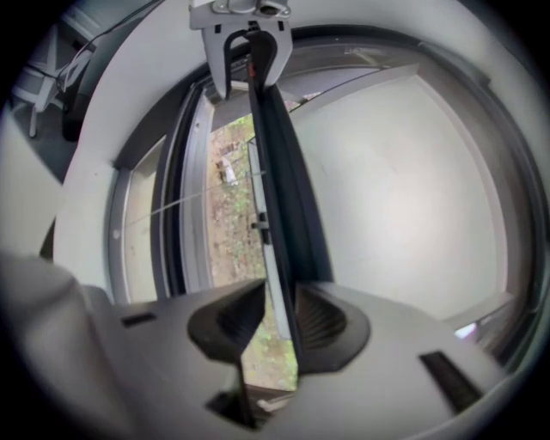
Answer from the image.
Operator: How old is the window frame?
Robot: Can't tell from the photo.
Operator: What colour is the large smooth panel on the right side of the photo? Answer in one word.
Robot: White
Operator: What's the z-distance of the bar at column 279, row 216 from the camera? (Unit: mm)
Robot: 125 millimeters.
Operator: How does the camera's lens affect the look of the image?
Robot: It has a wide fisheye look, with curved lines and dark corners.
